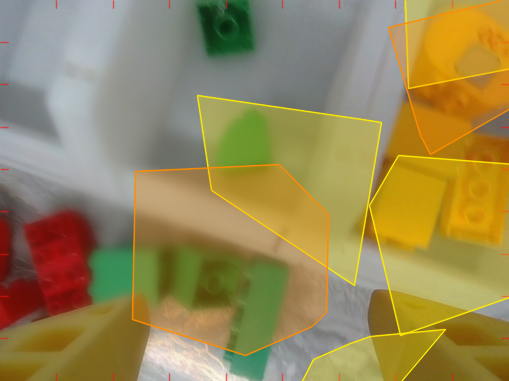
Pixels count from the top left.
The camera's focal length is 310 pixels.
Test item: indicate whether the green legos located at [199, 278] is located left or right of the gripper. Easy: left.
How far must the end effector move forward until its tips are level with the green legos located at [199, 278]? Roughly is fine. Approx. 74 mm.
